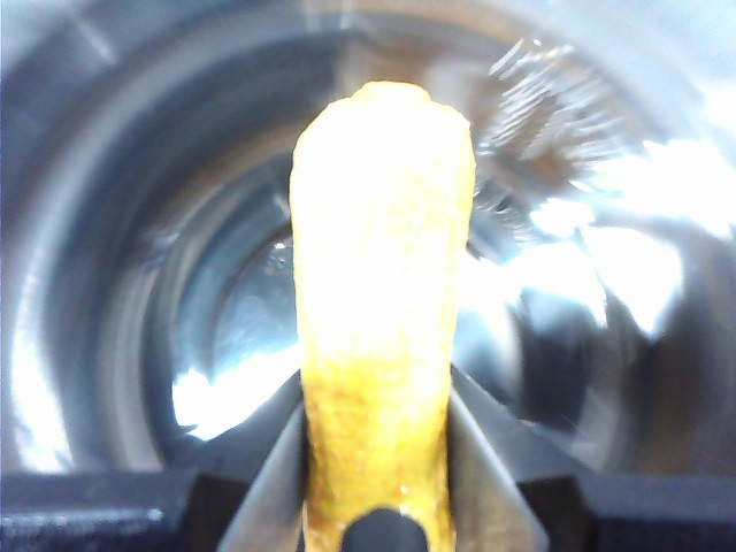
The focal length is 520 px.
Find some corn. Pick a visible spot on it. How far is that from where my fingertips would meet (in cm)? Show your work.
Where the fingertips would meet: at (376, 374), depth ≈ 13.4 cm
Corn: at (380, 289), depth ≈ 8.7 cm
Forward = object depth − fingertip depth = 8.7 − 13.4 = -4.7 cm
Right of the fingertips ≈ 0.1 cm
Down from the fingertips ≈ -2.3 cm
Total distance = √(forward² + right² + down²) = √((-4.7)² + 0.1² + (-2.3)²) = 5.2 cm
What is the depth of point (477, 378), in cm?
22.6
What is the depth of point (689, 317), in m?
0.169
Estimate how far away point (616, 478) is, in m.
0.067
